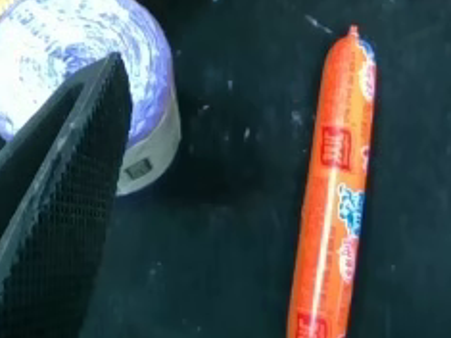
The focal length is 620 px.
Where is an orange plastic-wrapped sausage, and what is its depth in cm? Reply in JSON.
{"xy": [331, 223], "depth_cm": 29.6}
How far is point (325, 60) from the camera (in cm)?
34.7
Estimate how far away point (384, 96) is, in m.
0.349
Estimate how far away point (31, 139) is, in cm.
9.7
